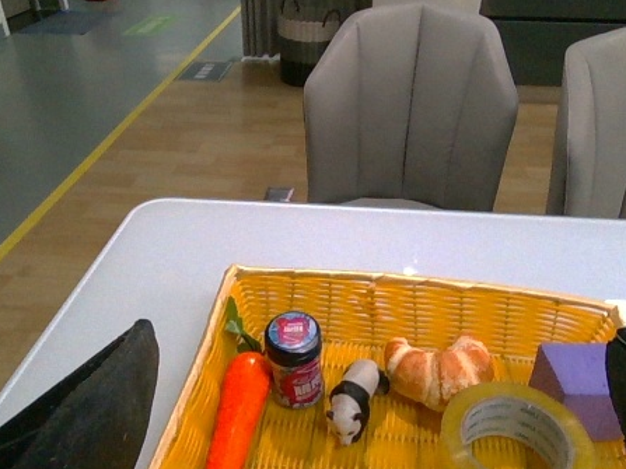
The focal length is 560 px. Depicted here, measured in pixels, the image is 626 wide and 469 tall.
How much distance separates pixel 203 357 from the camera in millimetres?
468

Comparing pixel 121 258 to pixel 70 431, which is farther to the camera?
pixel 121 258

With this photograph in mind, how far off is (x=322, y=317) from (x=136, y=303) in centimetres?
23.2

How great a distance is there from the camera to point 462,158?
1.076 metres

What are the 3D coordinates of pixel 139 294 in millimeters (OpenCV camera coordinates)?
(-205, 71, 667)

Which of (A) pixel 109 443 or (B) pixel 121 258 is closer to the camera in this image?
(A) pixel 109 443

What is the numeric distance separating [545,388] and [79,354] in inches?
17.74

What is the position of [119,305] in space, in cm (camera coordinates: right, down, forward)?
(-22.3, 8.2, 64.9)

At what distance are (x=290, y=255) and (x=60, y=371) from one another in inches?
11.84

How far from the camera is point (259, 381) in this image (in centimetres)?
48.2

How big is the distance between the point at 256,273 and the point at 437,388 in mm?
206

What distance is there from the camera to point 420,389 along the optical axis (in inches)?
18.88

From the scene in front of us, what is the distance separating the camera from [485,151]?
103.9cm

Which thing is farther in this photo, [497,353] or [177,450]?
[497,353]

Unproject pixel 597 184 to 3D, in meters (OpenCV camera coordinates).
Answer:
(0.543, -0.096, 1.049)

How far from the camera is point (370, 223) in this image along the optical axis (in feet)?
2.625

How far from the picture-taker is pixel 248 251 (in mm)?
743

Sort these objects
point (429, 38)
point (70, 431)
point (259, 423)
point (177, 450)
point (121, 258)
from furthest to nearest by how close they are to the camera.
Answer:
point (429, 38) > point (121, 258) > point (259, 423) > point (177, 450) > point (70, 431)

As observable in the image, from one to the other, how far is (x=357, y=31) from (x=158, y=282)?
0.624m

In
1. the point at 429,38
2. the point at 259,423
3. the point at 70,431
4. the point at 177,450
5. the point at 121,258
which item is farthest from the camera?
the point at 429,38

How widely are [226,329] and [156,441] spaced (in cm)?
11.1

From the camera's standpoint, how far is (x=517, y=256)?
72.1 cm

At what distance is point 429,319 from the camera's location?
0.557 metres
